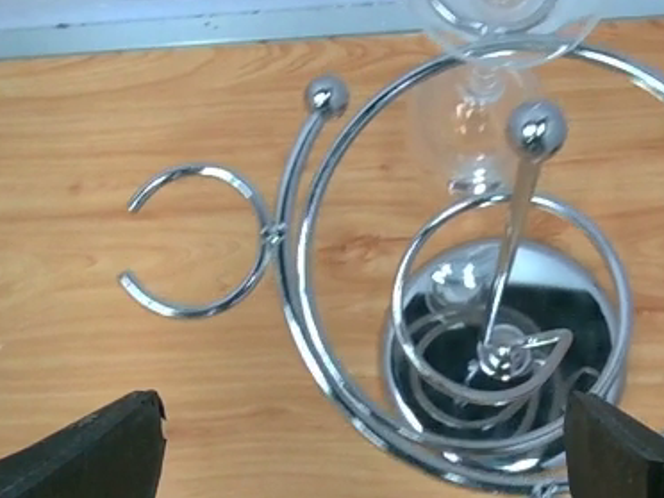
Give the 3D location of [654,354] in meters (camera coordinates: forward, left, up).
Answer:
(0.445, -0.194, -0.063)

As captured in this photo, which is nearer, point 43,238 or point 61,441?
point 61,441

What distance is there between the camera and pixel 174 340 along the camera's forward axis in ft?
1.60

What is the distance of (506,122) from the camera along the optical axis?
0.34 meters

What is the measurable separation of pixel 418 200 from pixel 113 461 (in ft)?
1.26

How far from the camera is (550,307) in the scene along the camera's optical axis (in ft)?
1.45

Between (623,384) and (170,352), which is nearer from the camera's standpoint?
(623,384)

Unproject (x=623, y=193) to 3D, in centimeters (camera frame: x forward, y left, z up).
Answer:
(47.6, -18.5, 3.5)

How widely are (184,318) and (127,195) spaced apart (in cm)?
9.6

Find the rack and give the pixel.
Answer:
(498, 334)

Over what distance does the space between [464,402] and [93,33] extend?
0.36 m

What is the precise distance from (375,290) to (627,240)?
0.524 ft

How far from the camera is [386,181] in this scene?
0.50 m

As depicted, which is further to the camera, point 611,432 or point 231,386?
point 231,386

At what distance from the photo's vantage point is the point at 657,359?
44.3cm

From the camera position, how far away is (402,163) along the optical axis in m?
0.50

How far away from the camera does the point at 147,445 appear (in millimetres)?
141

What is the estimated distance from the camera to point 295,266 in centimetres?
23.2
